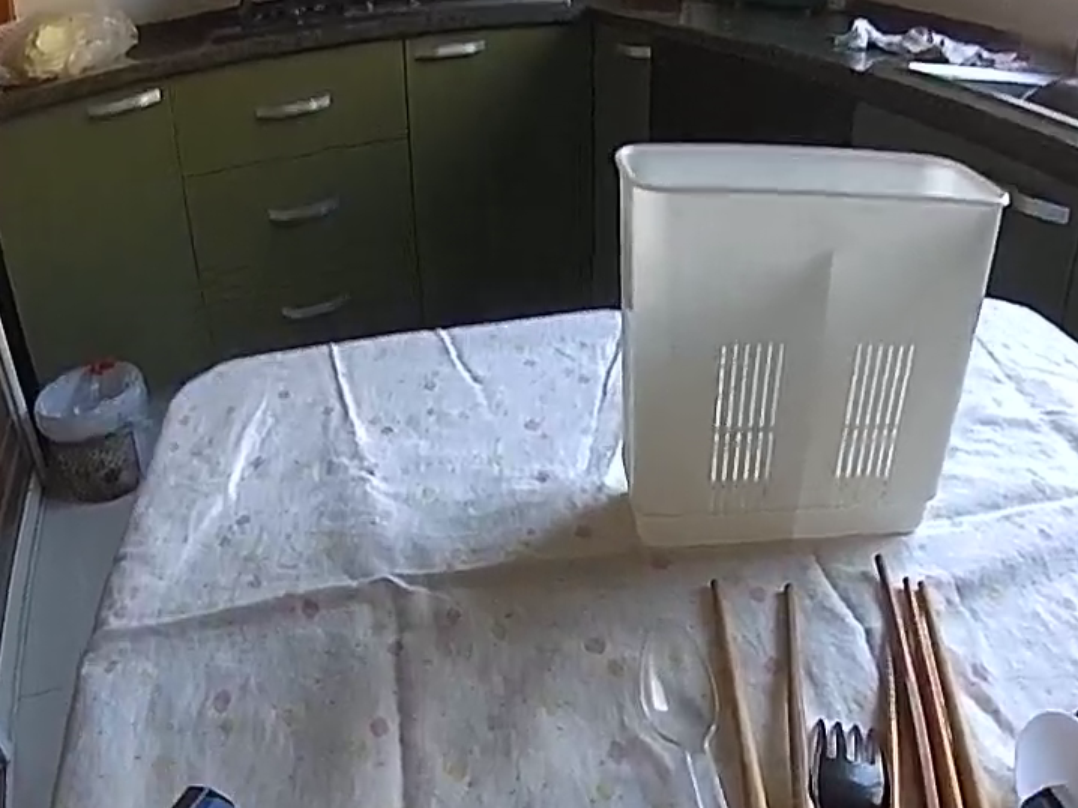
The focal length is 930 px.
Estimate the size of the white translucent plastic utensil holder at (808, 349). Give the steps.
Actual size ≈ 16.7 cm
Edge pixels: (810, 147), (810, 541)
Size in the image = 541 - 147 = 394 px
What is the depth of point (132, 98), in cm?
141.8
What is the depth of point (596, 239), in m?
2.033
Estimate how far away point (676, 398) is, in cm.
34.9
